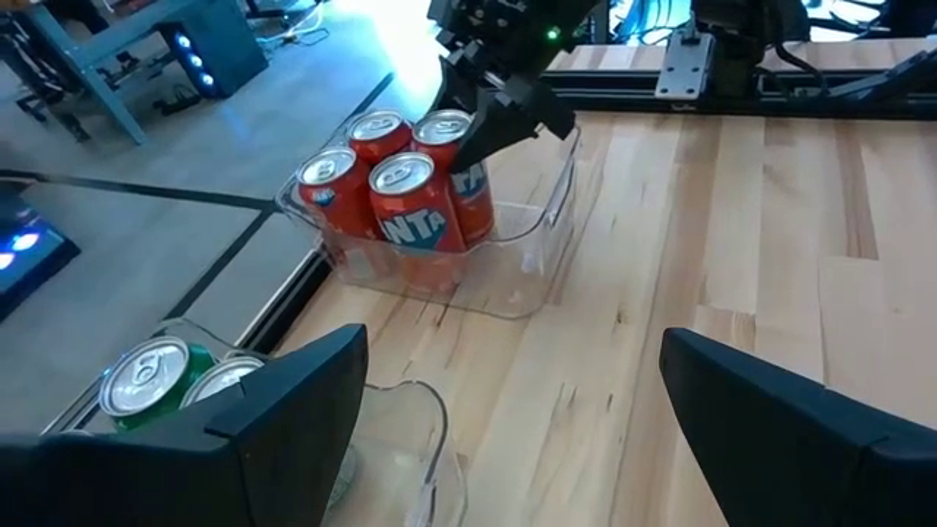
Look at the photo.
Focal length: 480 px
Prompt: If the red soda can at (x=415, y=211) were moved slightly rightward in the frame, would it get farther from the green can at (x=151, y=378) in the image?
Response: yes

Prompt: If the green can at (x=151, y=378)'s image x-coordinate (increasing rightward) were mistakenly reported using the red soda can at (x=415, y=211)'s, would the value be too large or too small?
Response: too large

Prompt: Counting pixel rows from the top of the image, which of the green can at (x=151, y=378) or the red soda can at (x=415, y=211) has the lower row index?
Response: the red soda can

